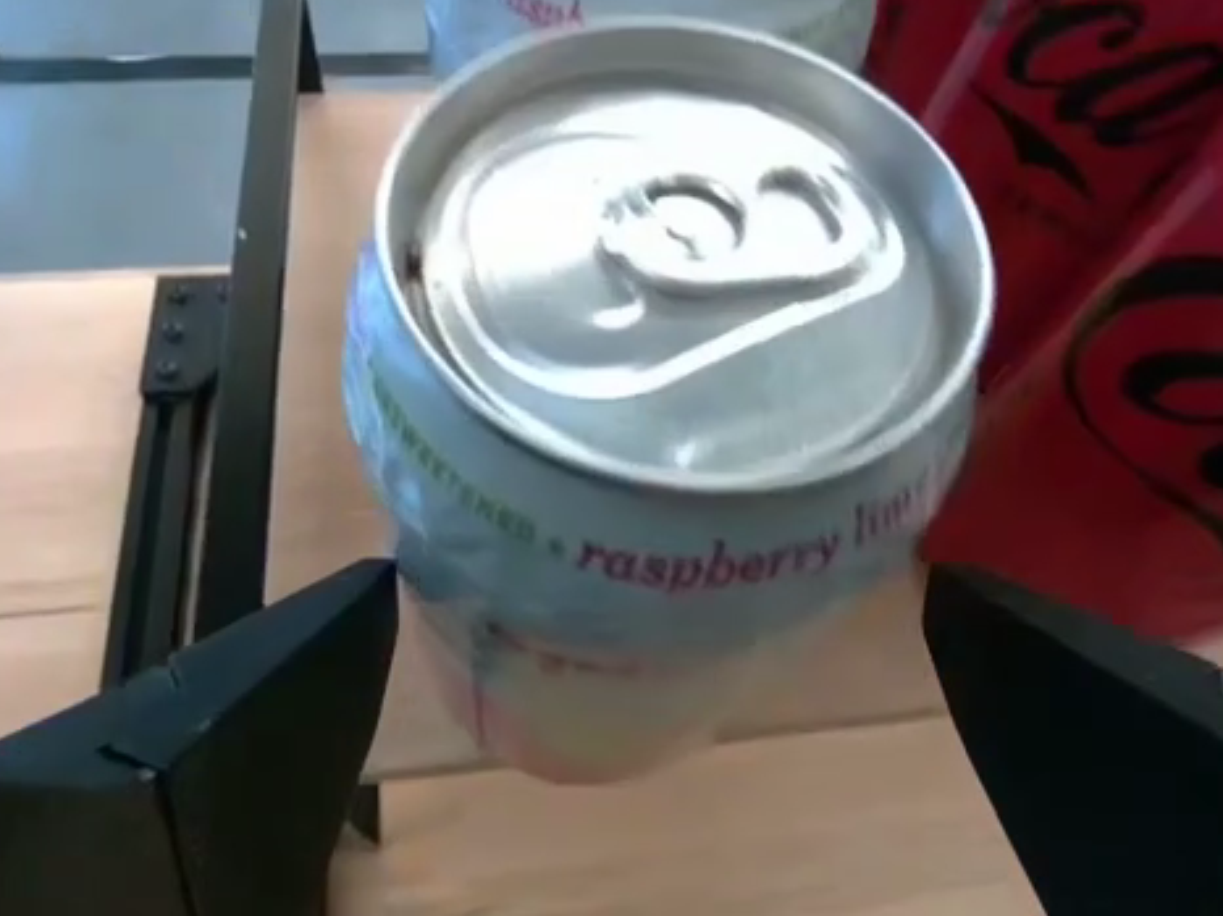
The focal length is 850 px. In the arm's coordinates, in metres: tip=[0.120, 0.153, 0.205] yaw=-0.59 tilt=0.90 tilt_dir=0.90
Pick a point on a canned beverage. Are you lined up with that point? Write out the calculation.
Canned beverage: at (673, 300)
Where the gripper would land if lowered vertically: (671, 601)
Offset right in the image ~ -0.006 m
Offset up in the image ~ 0.012 m
Image right, in the arm's axes = (cos(yaw), sin(yaw)) = (cos(-0.59), sin(-0.59)) = (0.831, -0.556)
Image up, in the arm's axes = (-sin(yaw), cos(yaw)) = (0.556, 0.831)
Move = offset right * image right + offset up * image up = -0.006 * (0.831, -0.556) + 0.012 * (0.556, 0.831) = (0.002, 0.013) m
New position = tip + move = (0.120, 0.153) + (0.002, 0.013) = (0.122, 0.166) m
Length of the move = sqrt(0.002**2 + 0.013**2) = 0.013 m
Lined up (within 0.02 m)? 0.013 < 0.02, so yes
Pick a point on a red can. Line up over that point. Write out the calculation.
Red can: at (1192, 489)
Where the gripper would land if lowered vertically: (671, 601)
Offset right in the image ~ 0.078 m
Offset up in the image ~ 0.018 m
Image right, in the arm's axes = (cos(yaw), sin(yaw)) = (cos(-0.59), sin(-0.59)) = (0.831, -0.556)
Image up, in the arm's axes = (-sin(yaw), cos(yaw)) = (0.556, 0.831)
Move = offset right * image right + offset up * image up = 0.078 * (0.831, -0.556) + 0.018 * (0.556, 0.831) = (0.075, -0.028) m
New position = tip + move = (0.120, 0.153) + (0.075, -0.028) = (0.195, 0.125) m
Length of the move = sqrt(0.075**2 + (-0.028)**2) = 0.080 m
Lined up before the move (within 0.02 m)? 0.080 >= 0.02, so no
